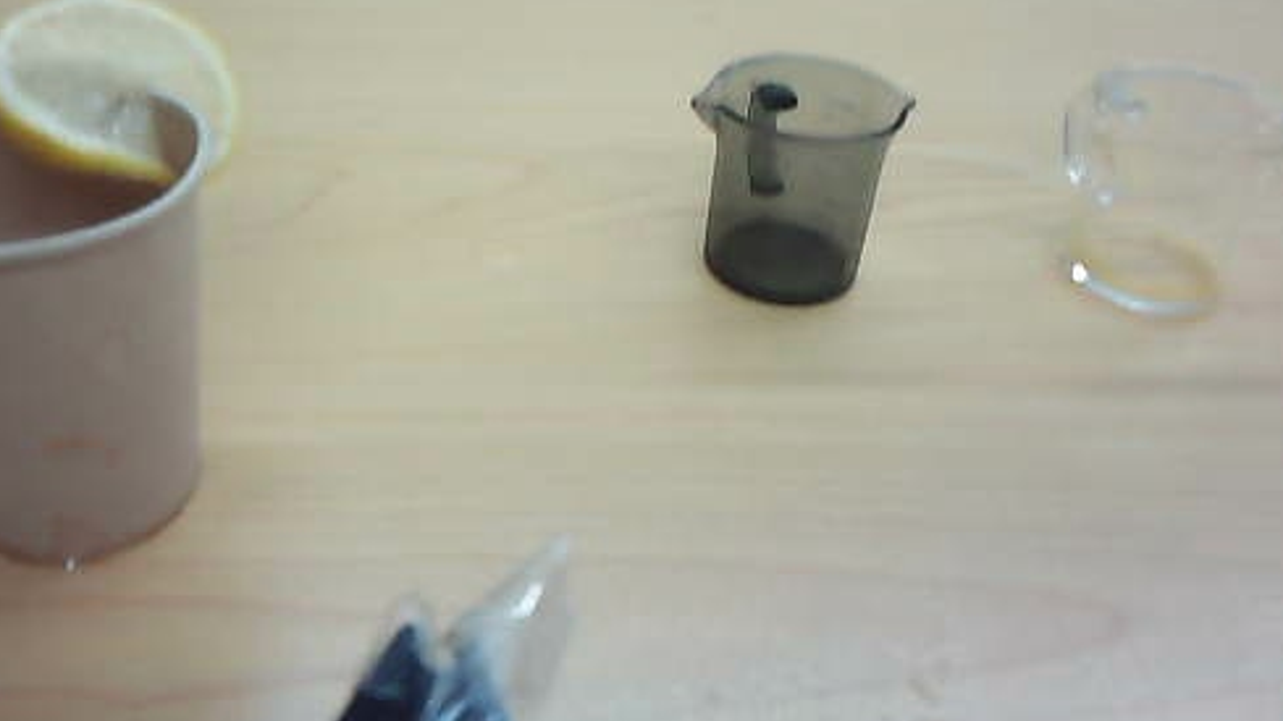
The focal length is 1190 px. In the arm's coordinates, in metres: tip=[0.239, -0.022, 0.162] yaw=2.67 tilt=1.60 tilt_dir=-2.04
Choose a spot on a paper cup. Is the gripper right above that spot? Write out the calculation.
Paper cup: pixel (27, 287)
Spot straight below the gripper: below the image
Error right in the image ≈ -0.089 m
Error up in the image ≈ 0.123 m
Image right, in the arm's axes = (cos(yaw), sin(yaw)) = (cos(2.67), sin(2.67)) = (-0.891, 0.454)
Image up, in the arm's axes = (-sin(yaw), cos(yaw)) = (-0.454, -0.891)
Move = error right × image right + error up × image up = -0.089 × (-0.891, 0.454) + 0.123 × (-0.454, -0.891) = (0.023, -0.150) m
New position = tip + move = (0.239, -0.022) + (0.023, -0.150) = (0.262, -0.172) m
Length of the move = √(0.023² + (-0.150)²) = 0.152 m
Lined up (within 0.02 m)? 0.152 ≥ 0.02, so no
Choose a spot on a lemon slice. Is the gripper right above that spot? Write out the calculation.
Lemon slice: pixel (80, 64)
Spot straight below the gripper: below the image
Error right in the image ≈ -0.099 m
Error up in the image ≈ 0.188 m
Image right, in the arm's axes = (cos(yaw), sin(yaw)) = (cos(2.67), sin(2.67)) = (-0.891, 0.454)
Image up, in the arm's axes = (-sin(yaw), cos(yaw)) = (-0.454, -0.891)
Move = error right × image right + error up × image up = -0.099 × (-0.891, 0.454) + 0.188 × (-0.454, -0.891) = (0.003, -0.212) m
New position = tip + move = (0.239, -0.022) + (0.003, -0.212) = (0.242, -0.234) m
Length of the move = √(0.003² + (-0.212)²) = 0.212 m
Lined up (within 0.02 m)? 0.212 ≥ 0.02, so no
